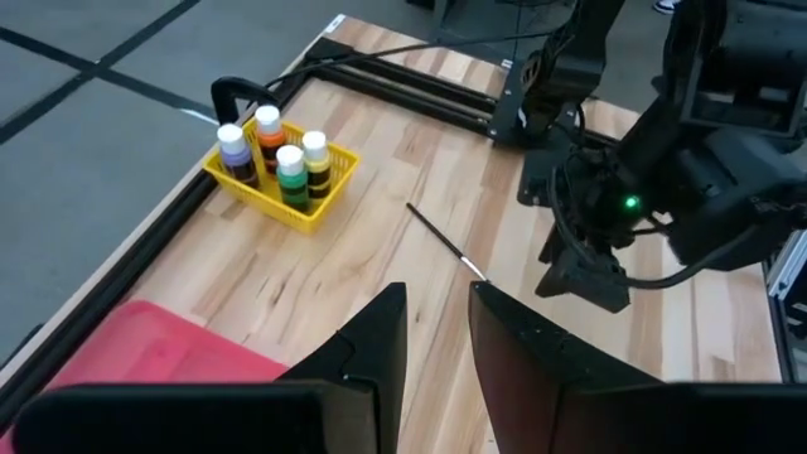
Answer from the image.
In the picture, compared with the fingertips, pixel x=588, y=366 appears lower.
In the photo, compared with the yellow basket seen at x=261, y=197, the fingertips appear lower.
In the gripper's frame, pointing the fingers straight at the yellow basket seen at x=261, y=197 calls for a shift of 17.4 cm to the left and 6.6 cm down.
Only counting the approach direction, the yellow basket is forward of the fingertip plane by 34.9 cm.
